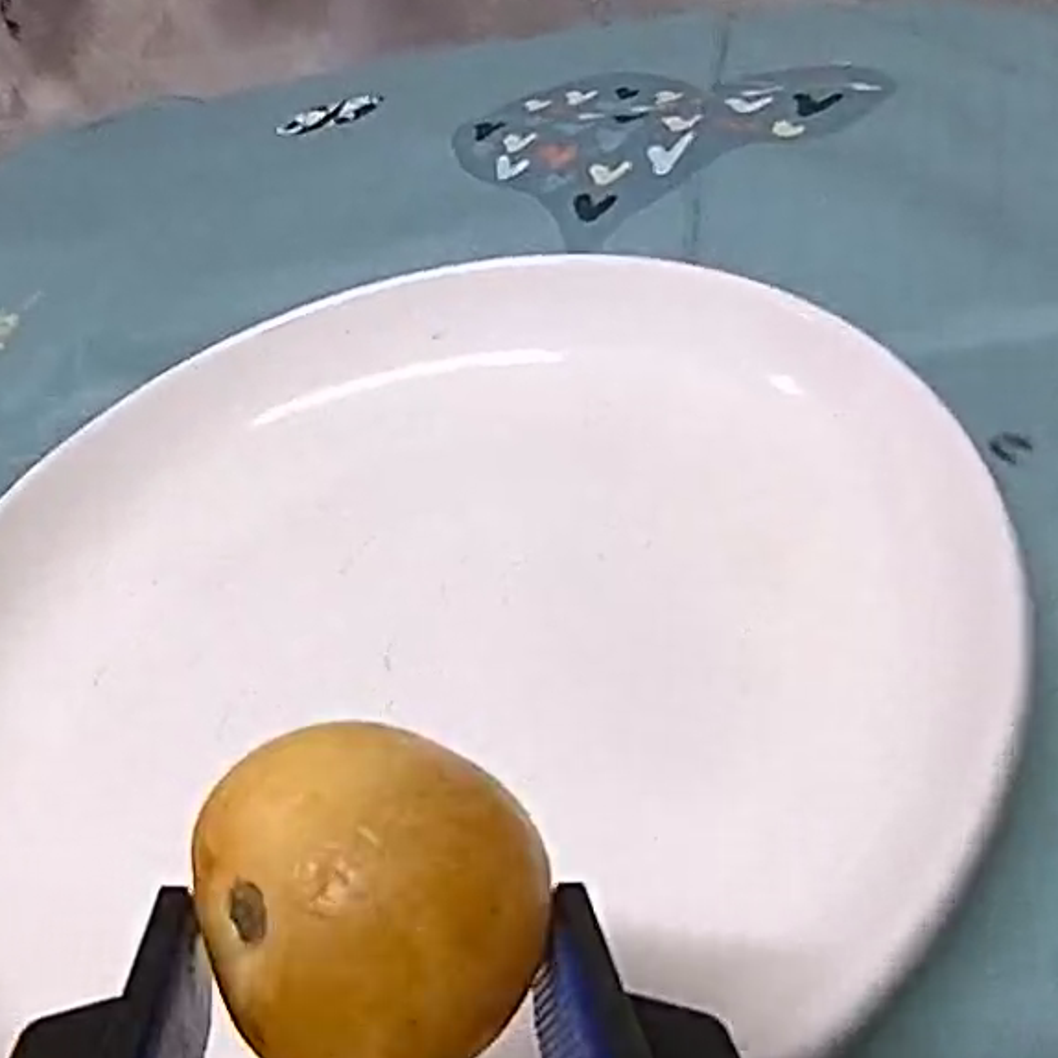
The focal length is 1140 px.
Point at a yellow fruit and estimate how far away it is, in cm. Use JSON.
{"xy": [369, 933], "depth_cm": 10.0}
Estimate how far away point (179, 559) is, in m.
0.298
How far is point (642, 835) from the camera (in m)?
0.197
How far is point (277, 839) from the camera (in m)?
0.105
